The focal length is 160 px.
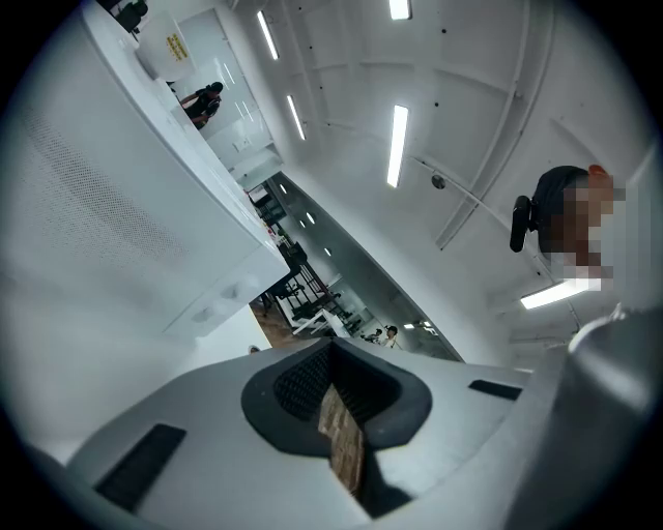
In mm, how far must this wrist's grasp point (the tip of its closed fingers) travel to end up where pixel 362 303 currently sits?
4969

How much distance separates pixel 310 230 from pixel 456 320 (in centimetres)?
460.2

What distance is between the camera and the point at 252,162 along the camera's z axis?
426.6cm

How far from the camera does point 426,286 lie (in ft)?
9.17

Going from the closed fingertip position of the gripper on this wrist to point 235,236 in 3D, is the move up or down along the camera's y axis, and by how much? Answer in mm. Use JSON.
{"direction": "up", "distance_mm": 87}

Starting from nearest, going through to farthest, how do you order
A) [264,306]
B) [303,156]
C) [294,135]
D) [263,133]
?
[264,306] < [263,133] < [294,135] < [303,156]

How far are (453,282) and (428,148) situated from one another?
2.52 m

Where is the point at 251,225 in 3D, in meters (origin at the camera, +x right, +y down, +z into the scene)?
(-0.119, -0.056, 0.217)

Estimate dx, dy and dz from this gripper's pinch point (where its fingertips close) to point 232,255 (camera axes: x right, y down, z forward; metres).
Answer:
(-0.140, -0.063, 0.080)

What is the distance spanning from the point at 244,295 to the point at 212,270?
0.07m

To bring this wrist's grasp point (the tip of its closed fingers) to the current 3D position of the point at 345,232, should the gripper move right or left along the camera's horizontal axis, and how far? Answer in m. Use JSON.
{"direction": "right", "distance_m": 0.335}

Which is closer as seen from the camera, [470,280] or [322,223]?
[470,280]

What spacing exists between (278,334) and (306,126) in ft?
18.51

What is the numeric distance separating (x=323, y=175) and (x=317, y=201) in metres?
1.03

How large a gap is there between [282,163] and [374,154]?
3343 mm

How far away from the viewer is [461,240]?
2428 millimetres

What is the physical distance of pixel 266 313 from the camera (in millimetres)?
2430

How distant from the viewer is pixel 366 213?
3.58m

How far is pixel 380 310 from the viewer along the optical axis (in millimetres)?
4604

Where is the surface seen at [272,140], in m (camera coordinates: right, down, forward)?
(-1.782, -3.778, 3.955)

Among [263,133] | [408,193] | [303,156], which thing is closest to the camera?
[408,193]

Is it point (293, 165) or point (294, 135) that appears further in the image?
point (293, 165)

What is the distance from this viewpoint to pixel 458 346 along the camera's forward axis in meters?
2.27

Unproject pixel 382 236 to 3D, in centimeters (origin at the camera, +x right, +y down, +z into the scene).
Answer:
(114.2, -56.7, 331.9)

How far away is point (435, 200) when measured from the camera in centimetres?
254.0

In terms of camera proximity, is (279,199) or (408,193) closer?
(408,193)

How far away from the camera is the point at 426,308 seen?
2.66m
